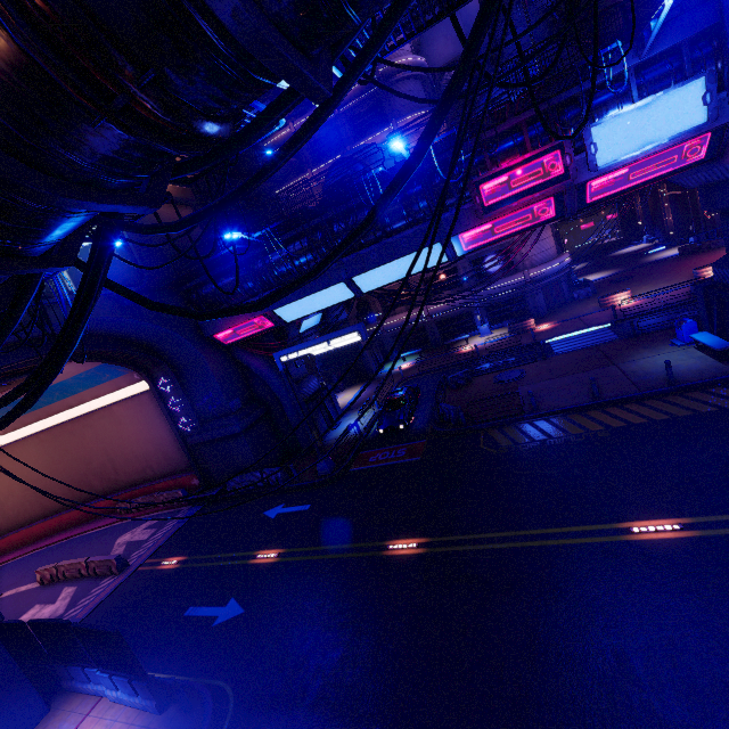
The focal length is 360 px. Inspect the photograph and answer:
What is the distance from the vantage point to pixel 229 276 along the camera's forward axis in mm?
20406

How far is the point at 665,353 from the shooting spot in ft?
61.5

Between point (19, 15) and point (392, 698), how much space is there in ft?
39.0

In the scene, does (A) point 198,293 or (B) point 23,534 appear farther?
(B) point 23,534

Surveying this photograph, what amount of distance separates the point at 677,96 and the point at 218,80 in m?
16.4

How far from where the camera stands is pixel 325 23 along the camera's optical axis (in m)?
2.21

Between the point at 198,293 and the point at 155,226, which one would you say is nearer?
the point at 155,226

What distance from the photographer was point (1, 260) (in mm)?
3555

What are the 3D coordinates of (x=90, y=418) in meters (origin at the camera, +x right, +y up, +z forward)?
(-19.82, -3.92, 26.38)

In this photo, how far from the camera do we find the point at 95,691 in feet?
37.7

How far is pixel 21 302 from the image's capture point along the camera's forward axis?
16.3ft

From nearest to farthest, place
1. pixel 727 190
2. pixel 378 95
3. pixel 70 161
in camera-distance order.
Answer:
pixel 70 161 < pixel 727 190 < pixel 378 95

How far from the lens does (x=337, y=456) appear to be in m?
21.9

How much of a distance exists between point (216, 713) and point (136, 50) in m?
13.7

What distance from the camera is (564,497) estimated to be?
40.5 ft

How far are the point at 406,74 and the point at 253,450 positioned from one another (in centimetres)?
3630

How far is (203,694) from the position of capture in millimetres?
10188

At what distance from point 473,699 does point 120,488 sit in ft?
94.8

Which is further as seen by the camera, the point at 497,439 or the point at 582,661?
the point at 497,439

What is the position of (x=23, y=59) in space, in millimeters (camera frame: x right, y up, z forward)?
(-1998, 1785, 2135)

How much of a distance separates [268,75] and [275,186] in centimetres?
4344

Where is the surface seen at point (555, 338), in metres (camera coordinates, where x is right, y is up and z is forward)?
(14.36, 1.93, 27.44)

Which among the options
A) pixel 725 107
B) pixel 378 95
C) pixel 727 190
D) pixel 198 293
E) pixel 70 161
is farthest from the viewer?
pixel 378 95
